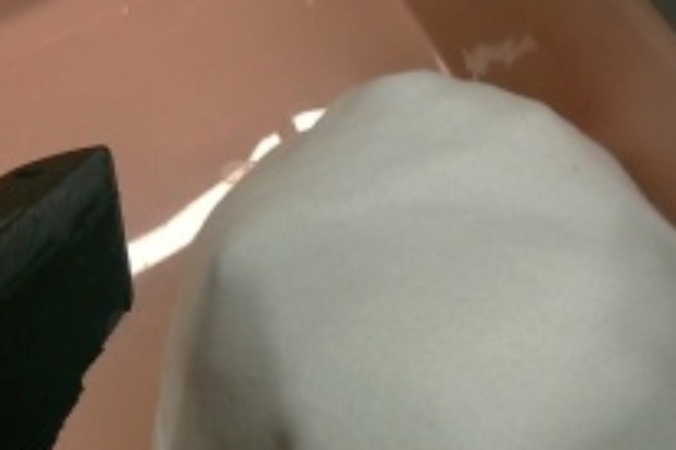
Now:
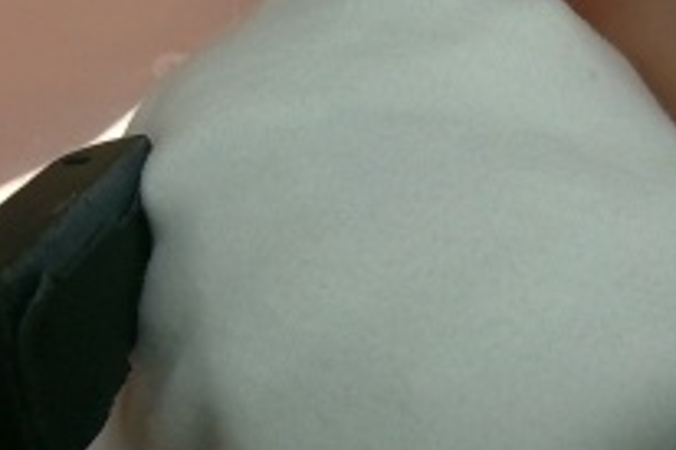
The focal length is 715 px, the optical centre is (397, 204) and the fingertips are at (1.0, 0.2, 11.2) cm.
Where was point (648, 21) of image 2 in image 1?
[631, 125]
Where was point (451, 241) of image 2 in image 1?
[472, 301]
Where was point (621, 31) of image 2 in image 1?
[611, 133]
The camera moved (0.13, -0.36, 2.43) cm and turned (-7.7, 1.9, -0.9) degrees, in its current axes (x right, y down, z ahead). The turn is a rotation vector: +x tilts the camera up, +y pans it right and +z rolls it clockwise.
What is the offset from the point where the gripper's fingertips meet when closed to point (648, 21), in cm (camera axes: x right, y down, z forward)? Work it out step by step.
Same point in image 1: (631, 125)
Lens distortion: small
With the camera's turn undone = (631, 125) rotated by (7.7, -1.9, 0.9) degrees = (612, 31)
Parallax in x = 612 - 648 = -36 px
Pixels from centre = 612 - 397 = 215 px
Depth = (focal length * move right - pixels from centre * move ahead) / parallax = (715 * 0.13 - 215 * 2.43) / (-36) = (92.95 - 522.45) / (-36) = -429.5 / (-36) = 11.9 cm
Right of the camera = (x - centre x) * depth / focal length = (648 - 397) * 11.9 / 715 = 4.2 cm
Down from the camera = (y - centre y) * depth / focal length = (21 - 204) * 11.9 / 715 = -3.0 cm
Offset = (right, down, depth) - fingertips = (4.2, -3.0, 11.9) - (1.0, 0.2, 11.2) = (3.2, -3.2, 0.7) cm
Between the fingers? no
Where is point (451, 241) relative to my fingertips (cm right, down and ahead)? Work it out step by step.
Same point in image 1: (472, 301)
Lens distortion: small
With the camera's turn undone = (472, 301) rotated by (7.7, -1.9, 0.9) degrees = (447, 205)
Parallax in y = 205 - 241 = -36 px
Pixels from centre = 205 - 204 = 1 px
Depth = (focal length * move down - pixels from centre * move ahead) / parallax = (715 * (-0.36) - 1 * 2.43) / (-36) = (-257.4 - 2.43) / (-36) = -259.83 / (-36) = 7.2 cm
Right of the camera = (x - centre x) * depth / focal length = (451 - 397) * 7.2 / 715 = 0.5 cm
Down from the camera = (y - centre y) * depth / focal length = (241 - 204) * 7.2 / 715 = 0.4 cm
Offset = (right, down, depth) - fingertips = (0.5, 0.4, 7.2) - (1.0, 0.2, 11.2) = (-0.5, 0.2, -4.0) cm
Between the fingers? maybe
